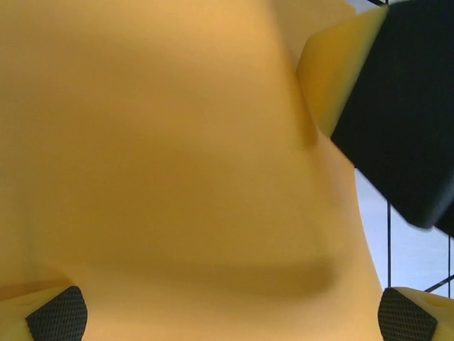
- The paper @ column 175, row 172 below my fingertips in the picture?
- No
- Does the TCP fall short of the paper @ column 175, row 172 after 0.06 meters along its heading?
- No
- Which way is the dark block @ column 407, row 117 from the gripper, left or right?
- Right
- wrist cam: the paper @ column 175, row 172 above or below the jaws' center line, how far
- 0.027 meters up
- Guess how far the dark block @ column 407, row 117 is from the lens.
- 0.076 meters
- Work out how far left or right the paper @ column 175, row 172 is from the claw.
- 0.021 meters to the left
